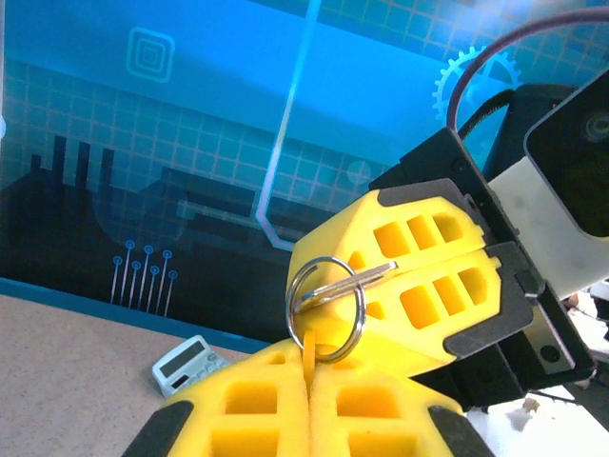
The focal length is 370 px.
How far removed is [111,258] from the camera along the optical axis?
71.5 cm

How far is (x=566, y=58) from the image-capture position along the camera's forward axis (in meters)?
0.618

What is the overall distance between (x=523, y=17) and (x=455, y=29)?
0.112 m

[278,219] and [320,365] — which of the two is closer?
[320,365]

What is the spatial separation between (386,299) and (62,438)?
0.536 m

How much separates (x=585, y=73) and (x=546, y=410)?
677 millimetres

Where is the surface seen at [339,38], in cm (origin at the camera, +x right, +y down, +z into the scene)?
(5.7, -31.1, 60.5)

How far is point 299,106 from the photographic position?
0.636 m

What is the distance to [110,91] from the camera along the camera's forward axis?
62.8 cm

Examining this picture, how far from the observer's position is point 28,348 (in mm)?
564

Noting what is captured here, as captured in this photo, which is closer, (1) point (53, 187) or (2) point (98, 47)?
(2) point (98, 47)

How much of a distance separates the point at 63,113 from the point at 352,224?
2.361ft

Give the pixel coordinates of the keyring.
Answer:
(362, 308)

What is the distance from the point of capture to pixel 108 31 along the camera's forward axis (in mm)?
600

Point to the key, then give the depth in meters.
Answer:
(366, 276), 0.084 meters

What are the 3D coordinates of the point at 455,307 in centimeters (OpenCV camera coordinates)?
(4.2, 2.2, 10.2)

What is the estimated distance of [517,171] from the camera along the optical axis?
0.463 feet

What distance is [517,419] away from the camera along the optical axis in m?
0.731

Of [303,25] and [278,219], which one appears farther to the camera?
[278,219]
